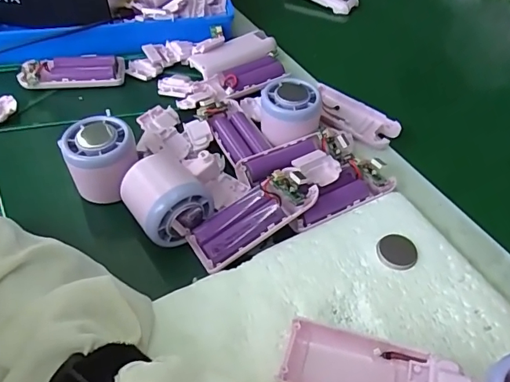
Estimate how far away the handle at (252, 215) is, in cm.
36.0
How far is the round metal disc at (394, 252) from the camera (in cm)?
35.5
